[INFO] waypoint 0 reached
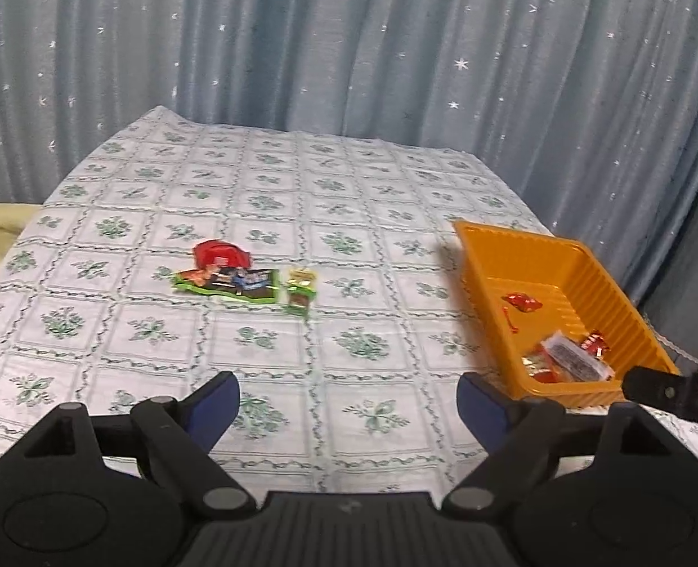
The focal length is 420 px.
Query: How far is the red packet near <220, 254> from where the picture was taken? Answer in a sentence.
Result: Seen from the camera, the red packet near <220, 254> lies at a depth of 45.0 cm.
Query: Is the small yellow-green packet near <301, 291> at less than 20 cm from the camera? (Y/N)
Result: N
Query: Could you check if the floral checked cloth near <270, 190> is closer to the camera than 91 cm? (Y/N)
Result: Y
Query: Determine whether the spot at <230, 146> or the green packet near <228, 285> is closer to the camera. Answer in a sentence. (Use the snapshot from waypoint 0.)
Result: The spot at <230, 146> and the green packet near <228, 285> differ in depth, and the closer of them is the green packet near <228, 285>.
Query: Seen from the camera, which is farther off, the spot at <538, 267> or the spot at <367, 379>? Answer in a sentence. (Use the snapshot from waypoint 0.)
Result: Of the two, the spot at <538, 267> and the spot at <367, 379>, the farther is the spot at <538, 267>.
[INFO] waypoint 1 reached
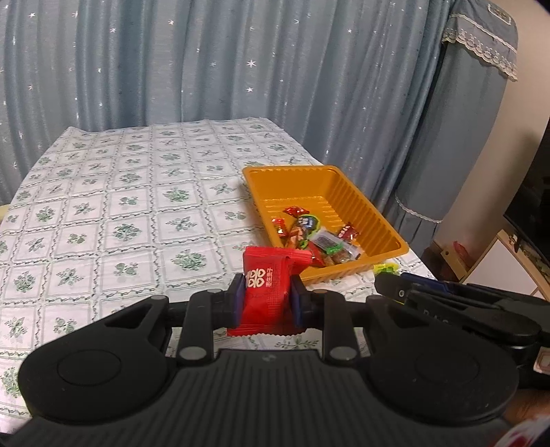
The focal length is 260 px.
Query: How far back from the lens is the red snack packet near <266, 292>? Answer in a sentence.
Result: The red snack packet near <266, 292> has a depth from the camera of 13.0 cm.
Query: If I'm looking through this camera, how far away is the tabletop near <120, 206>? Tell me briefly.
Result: The depth of the tabletop near <120, 206> is 44.4 cm.
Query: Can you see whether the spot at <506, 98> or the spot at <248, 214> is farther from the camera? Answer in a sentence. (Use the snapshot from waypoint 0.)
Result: When the spot at <506, 98> and the spot at <248, 214> are compared by camera distance, the farther is the spot at <506, 98>.
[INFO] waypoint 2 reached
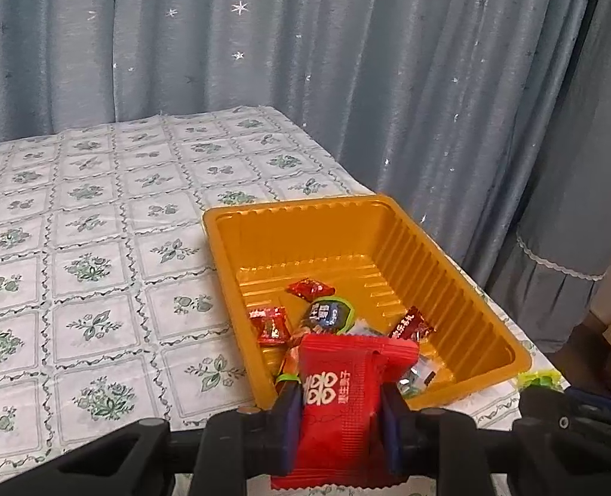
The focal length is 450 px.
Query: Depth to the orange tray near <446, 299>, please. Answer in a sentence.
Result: The depth at the orange tray near <446, 299> is 39.9 cm.
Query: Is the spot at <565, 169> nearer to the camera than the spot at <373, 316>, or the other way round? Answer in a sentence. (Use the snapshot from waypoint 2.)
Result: From the camera's viewpoint, the closer of the spot at <373, 316> and the spot at <565, 169> is the spot at <373, 316>.
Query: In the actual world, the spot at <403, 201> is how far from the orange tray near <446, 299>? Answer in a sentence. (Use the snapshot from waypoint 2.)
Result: The real-world distance between the spot at <403, 201> and the orange tray near <446, 299> is approximately 105.2 cm.
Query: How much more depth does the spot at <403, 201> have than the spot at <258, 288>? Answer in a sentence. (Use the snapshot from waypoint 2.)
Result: Along the optical axis, the spot at <403, 201> lies beyond the spot at <258, 288> by 96.6 cm.
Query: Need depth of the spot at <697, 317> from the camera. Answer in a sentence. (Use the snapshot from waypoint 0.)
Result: Looking through the camera, the spot at <697, 317> is about 105.2 cm away.
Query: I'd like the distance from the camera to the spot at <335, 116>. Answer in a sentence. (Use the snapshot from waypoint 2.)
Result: The spot at <335, 116> appears at a camera distance of 108.6 cm.
